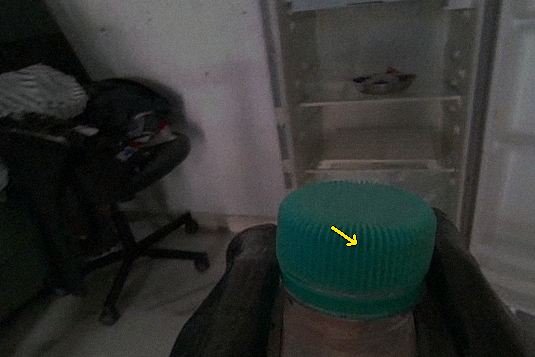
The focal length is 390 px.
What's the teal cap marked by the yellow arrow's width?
28mm
